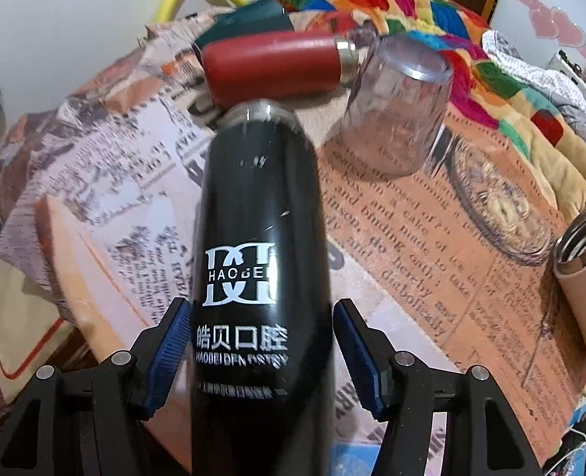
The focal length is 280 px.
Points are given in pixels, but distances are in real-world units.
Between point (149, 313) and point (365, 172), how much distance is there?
0.173 metres

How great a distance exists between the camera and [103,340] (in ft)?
0.448

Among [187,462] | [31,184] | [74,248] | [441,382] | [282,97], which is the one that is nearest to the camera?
[441,382]

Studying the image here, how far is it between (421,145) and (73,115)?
468mm

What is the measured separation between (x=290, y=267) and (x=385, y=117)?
11.7cm

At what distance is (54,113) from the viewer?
0.981ft

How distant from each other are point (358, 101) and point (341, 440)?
207 millimetres

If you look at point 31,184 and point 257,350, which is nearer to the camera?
point 257,350

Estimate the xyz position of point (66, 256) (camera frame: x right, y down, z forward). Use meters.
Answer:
(-0.171, 0.015, 0.157)

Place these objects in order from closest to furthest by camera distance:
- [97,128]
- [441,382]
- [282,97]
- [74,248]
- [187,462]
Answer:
[441,382] < [187,462] < [74,248] < [282,97] < [97,128]

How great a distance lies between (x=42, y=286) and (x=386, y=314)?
0.437 metres

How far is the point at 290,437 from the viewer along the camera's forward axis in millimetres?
73

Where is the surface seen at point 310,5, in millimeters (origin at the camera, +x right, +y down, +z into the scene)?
(56, -494, 433)

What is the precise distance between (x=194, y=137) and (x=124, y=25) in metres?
1.107

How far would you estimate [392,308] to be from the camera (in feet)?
0.502

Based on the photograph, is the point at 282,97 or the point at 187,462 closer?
the point at 187,462

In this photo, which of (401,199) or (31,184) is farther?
(31,184)

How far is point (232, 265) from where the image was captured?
9.7 cm

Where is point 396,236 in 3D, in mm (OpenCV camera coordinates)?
(67, -1, 171)

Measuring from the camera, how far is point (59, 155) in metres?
0.239

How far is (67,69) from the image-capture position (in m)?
0.657

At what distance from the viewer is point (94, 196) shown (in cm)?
17.9

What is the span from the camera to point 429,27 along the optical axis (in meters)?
0.517
